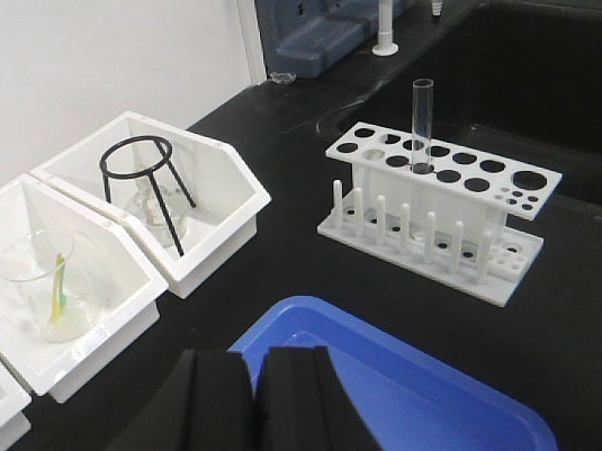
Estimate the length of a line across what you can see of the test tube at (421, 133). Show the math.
Actual size ≈ 9.3 cm
Opposite edges: (421, 173), (423, 79)
Size in the image = √((423 - 421)² + (173 - 79)²) = 94 px
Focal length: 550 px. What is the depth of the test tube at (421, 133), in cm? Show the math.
Distance = focal length · actual size / size in the image = 550 · 9.3 / 94 = 54.4 cm
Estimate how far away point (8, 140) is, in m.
0.678
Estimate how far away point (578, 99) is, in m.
0.950
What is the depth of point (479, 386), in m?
0.447
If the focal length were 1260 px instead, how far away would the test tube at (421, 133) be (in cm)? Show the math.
Distance = focal length · actual size / size in the image = 1260 · 9.3 / 94 = 124.7 cm
